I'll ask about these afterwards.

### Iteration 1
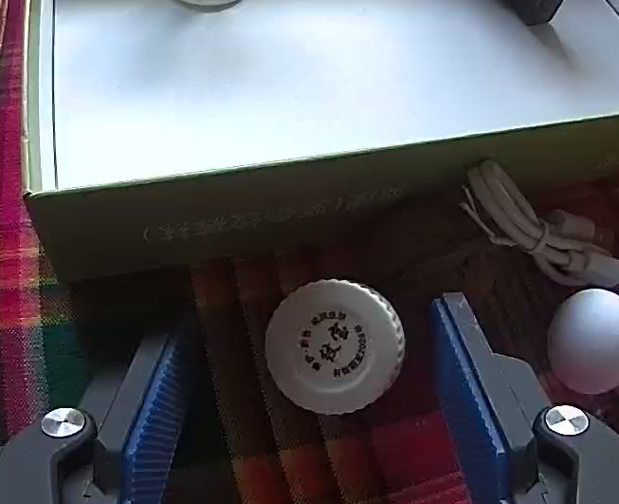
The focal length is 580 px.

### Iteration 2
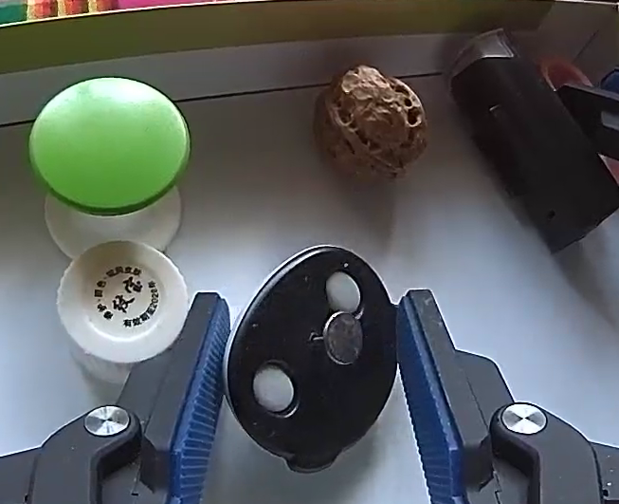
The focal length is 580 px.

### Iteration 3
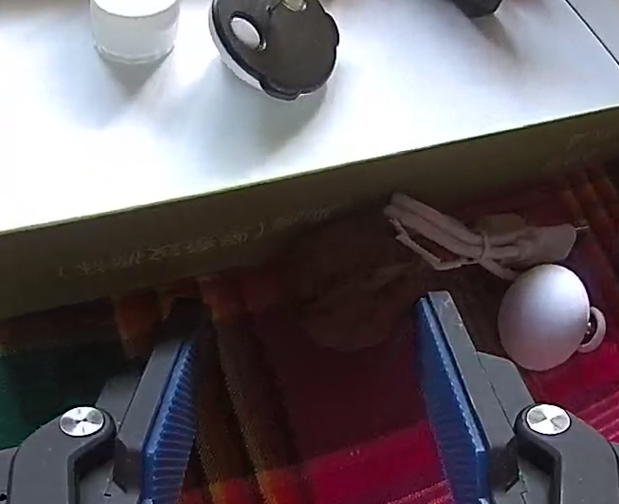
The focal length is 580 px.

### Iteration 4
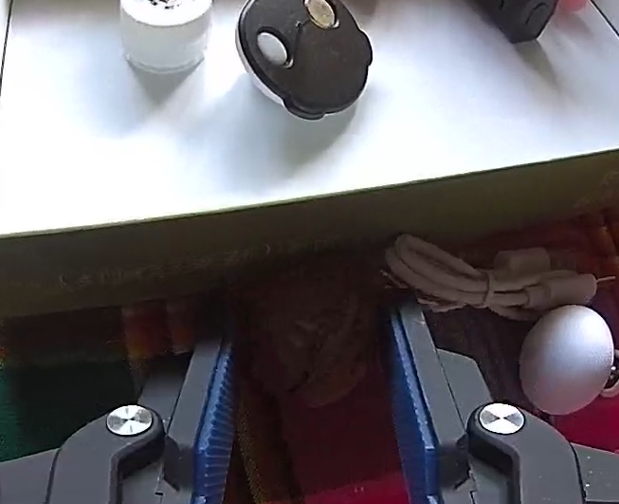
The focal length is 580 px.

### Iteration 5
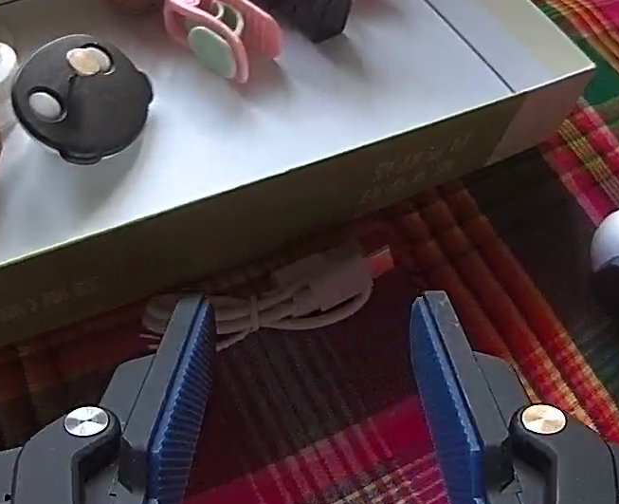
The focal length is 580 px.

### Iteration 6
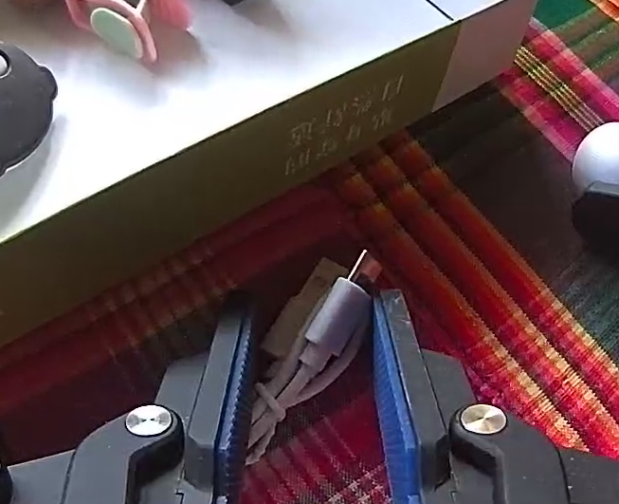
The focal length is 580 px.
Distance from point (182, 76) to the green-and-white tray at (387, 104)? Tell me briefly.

approx 6 cm

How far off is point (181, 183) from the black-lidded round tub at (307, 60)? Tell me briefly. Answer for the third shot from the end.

Somewhere around 5 cm.

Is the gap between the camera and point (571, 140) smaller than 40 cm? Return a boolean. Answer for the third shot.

true

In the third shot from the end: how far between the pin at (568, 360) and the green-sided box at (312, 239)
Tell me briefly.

That's roughly 6 cm.

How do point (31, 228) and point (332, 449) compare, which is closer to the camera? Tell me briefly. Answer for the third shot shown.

Point (31, 228), it seems.

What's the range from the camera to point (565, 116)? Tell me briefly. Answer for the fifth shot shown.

Point (565, 116) sits about 18 cm away.

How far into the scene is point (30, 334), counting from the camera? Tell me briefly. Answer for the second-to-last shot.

Maybe 13 cm.

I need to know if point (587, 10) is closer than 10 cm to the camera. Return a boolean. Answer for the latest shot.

false

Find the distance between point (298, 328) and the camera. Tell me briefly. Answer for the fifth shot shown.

It's 15 cm away.

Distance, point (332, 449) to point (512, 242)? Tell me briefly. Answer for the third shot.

roughly 7 cm

